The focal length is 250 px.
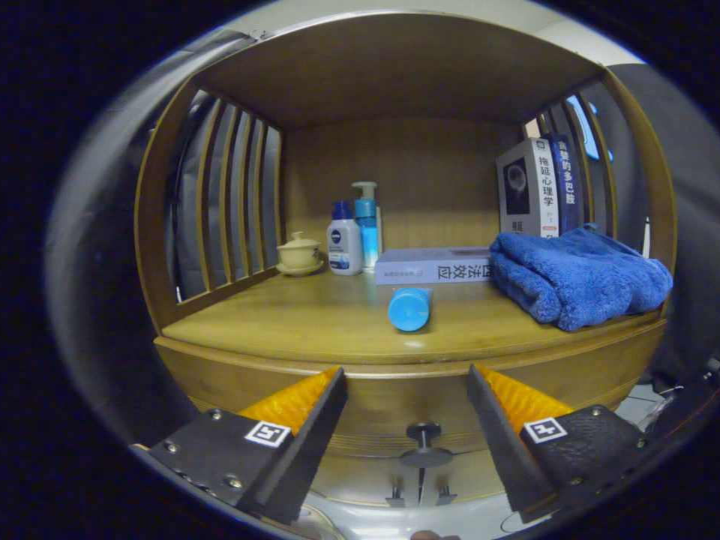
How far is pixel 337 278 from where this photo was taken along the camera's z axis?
39.3cm

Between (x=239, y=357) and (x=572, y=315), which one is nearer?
(x=572, y=315)

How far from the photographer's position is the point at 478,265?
11.99 inches

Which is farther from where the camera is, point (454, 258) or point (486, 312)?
point (454, 258)

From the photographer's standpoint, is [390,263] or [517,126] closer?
[390,263]

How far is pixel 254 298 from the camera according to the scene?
1.016ft

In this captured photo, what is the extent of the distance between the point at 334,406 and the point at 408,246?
41.0cm

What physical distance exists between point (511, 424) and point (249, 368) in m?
0.171

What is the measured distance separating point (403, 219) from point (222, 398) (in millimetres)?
448

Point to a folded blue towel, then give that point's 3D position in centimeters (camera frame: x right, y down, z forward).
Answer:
(576, 279), at (15.4, 0.6, 12.6)

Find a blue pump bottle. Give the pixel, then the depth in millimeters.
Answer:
[367,223], 412 millimeters

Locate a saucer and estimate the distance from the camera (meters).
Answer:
(300,271), 0.422 meters

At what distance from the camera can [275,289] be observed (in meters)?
0.353

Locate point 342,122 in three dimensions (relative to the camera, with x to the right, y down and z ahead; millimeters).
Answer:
(-59, -371, 449)

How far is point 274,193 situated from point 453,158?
0.376 meters

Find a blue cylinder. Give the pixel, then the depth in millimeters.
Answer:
[409,309], 172 millimeters

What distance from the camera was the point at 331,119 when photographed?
429mm

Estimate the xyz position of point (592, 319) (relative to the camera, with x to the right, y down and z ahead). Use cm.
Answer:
(16.9, 4.2, 11.7)

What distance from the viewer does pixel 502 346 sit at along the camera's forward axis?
0.138 meters

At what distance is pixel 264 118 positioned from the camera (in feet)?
1.189

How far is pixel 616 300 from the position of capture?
107mm

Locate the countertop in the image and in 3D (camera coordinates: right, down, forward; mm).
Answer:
(298, 322), at (-59, 55, 221)
